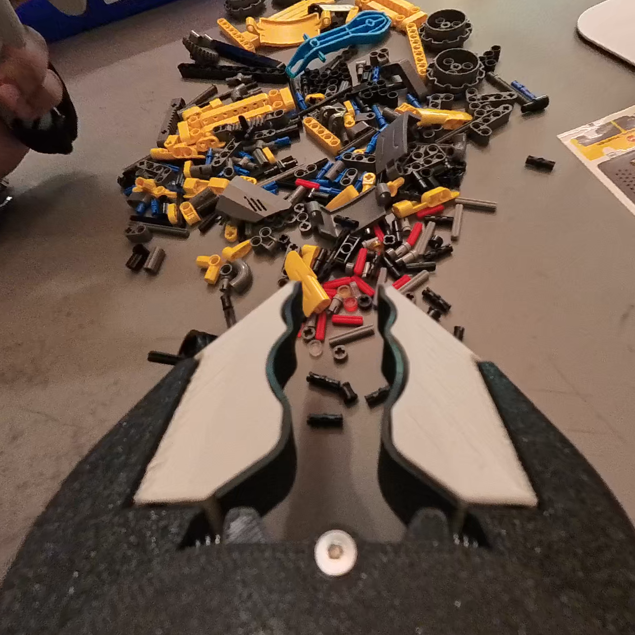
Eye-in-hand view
depth of the surface at 298,457
(in cm) Say it as you would aloud.
=> sixteen centimetres
Depth estimate for the surface at 320,194, please. (in cm) Say it as you would aloud.
=> twenty-two centimetres
distance from the surface at 96,579 to the surface at 289,19? (in cm) Say it as you would aloud.
=> forty centimetres
